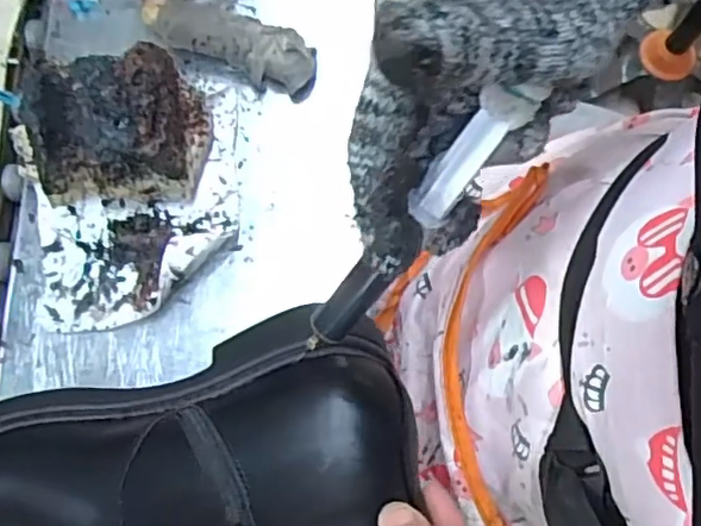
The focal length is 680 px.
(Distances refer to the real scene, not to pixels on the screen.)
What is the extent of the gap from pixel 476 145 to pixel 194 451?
17.8 cm

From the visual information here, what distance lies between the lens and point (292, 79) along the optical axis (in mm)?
459

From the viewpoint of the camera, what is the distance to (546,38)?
0.219m

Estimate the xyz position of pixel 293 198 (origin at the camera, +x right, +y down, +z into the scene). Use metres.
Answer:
(-0.038, -0.044, 0.459)

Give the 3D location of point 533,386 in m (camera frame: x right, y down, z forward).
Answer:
(0.081, 0.054, 0.299)

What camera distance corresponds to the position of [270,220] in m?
0.451

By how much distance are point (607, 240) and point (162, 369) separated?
275 mm

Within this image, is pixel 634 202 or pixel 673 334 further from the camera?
pixel 634 202

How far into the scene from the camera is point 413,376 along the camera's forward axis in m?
0.409

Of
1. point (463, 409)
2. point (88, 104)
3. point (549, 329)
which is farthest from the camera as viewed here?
point (88, 104)

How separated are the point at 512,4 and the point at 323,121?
0.279m

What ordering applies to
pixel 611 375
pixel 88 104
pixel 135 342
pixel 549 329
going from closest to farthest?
pixel 611 375
pixel 549 329
pixel 88 104
pixel 135 342

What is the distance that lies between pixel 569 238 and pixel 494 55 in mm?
128

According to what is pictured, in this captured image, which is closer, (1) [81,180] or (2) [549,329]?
(2) [549,329]

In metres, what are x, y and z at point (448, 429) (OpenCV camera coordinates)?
(0.049, 0.084, 0.345)

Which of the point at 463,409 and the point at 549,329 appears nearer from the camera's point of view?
the point at 549,329

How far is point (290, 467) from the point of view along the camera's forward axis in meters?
0.284

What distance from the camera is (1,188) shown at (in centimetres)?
48.2

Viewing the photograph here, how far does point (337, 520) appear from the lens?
0.882ft

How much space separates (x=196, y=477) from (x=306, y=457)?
4.9 cm

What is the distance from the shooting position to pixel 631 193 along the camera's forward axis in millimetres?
283

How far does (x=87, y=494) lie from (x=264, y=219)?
0.202 metres

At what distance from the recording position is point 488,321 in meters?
0.348
